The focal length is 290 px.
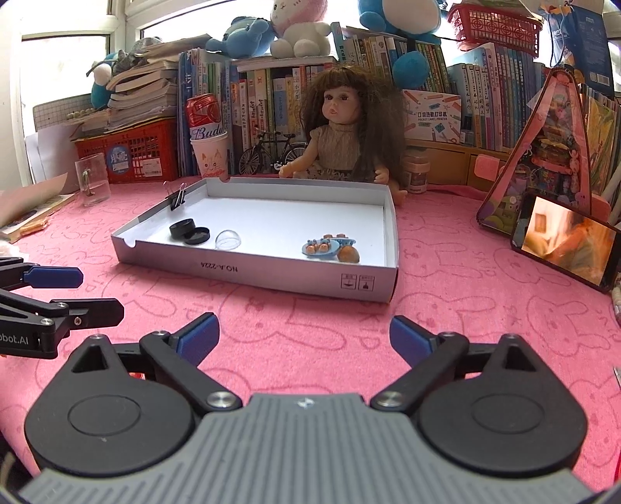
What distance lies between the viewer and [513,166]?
0.301 meters

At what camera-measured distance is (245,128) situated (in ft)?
1.933

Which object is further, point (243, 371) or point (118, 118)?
point (118, 118)

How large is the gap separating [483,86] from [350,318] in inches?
20.57

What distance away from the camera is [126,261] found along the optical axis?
0.939 feet

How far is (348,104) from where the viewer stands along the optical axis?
0.420 metres

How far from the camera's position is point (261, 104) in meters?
0.562

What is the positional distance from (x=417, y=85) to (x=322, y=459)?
590 millimetres

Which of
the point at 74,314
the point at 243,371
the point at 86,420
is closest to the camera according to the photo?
the point at 86,420

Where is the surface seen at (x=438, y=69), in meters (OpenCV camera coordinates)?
(0.272, -0.369, 0.471)

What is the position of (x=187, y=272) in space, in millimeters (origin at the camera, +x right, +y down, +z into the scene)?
(-118, 25, 267)

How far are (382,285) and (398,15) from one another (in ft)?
1.850

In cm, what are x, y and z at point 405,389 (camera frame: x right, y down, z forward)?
(2.3, 3.4, 6.0)

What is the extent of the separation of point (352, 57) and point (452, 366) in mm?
613

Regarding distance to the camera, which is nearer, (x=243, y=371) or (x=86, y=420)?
(x=86, y=420)

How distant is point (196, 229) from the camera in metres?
0.347

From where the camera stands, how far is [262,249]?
0.318 metres

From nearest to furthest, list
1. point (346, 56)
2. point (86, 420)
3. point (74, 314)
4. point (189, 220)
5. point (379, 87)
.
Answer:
point (86, 420), point (74, 314), point (189, 220), point (379, 87), point (346, 56)

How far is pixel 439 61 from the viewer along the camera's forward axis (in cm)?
46.2

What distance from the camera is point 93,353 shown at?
68 millimetres

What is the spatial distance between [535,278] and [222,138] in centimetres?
57.0

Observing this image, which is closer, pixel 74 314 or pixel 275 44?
pixel 74 314

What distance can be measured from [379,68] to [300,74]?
16.4 cm
